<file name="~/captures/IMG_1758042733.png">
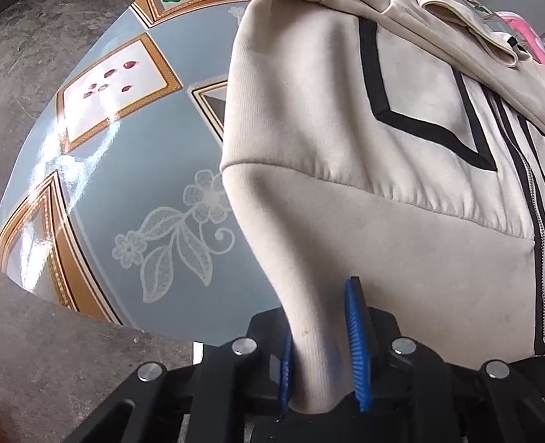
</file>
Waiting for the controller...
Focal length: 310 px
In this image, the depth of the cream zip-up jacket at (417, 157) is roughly 154 millimetres.
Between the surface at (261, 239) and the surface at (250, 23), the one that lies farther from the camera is the surface at (250, 23).
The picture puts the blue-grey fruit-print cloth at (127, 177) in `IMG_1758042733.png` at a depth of 117 millimetres.
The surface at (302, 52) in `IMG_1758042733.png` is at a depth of 153 millimetres.
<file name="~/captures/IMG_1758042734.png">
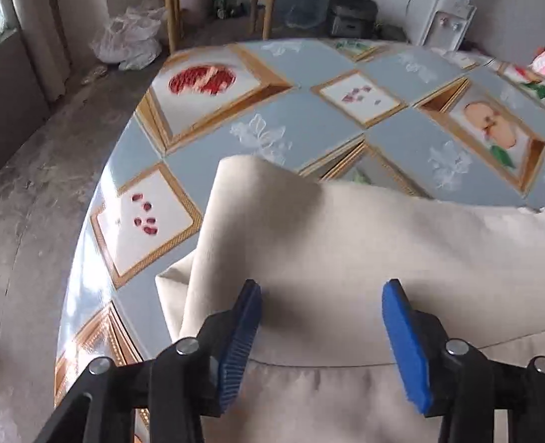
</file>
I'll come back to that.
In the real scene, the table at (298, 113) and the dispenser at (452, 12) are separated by 1558 millimetres, point to point.
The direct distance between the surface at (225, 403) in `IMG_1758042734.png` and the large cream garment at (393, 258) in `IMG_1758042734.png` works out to 97 millimetres.
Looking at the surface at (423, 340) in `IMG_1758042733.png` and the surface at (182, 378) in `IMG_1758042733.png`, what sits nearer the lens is the surface at (182, 378) in `IMG_1758042733.png`.
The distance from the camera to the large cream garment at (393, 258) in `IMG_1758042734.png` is 131 millimetres.
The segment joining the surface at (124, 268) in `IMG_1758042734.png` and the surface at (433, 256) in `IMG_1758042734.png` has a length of 167 millimetres.
